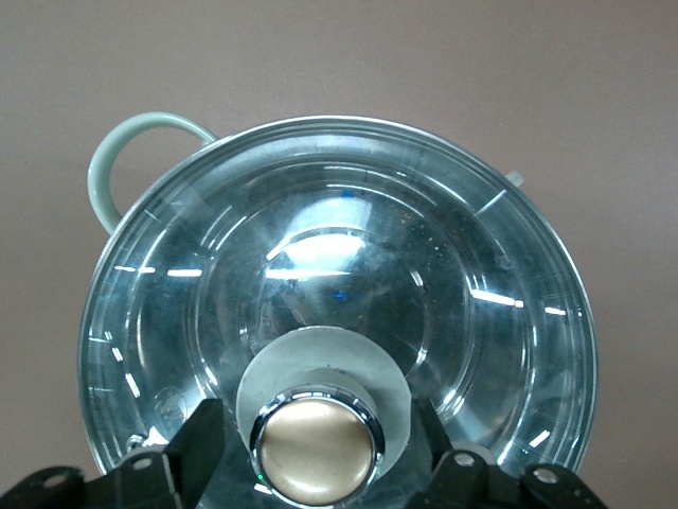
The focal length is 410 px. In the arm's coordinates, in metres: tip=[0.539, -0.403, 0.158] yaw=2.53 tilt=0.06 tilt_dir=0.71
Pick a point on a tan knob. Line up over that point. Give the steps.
Tan knob: pixel (316, 448)
Spot straight below the gripper: (316, 414)
Offset right in the picture ≈ 0.002 m
Offset up in the picture ≈ 0.003 m
Picture right, in the arm's axes = (cos(yaw), sin(yaw)) = (cos(2.53), sin(2.53)) = (-0.819, 0.574)
Picture up, in the arm's axes = (-sin(yaw), cos(yaw)) = (-0.574, -0.819)
Move = offset right × picture right + offset up × picture up = 0.002 × (-0.819, 0.574) + 0.003 × (-0.574, -0.819) = (-0.003, -0.001) m
Target = tip + move = (0.539, -0.403) + (-0.003, -0.001) = (0.536, -0.404) m
Length of the move = √((-0.003)² + (-0.001)²) = 0.003 m
Lined up before the move (within 0.02 m)? 0.003 < 0.02, so yes
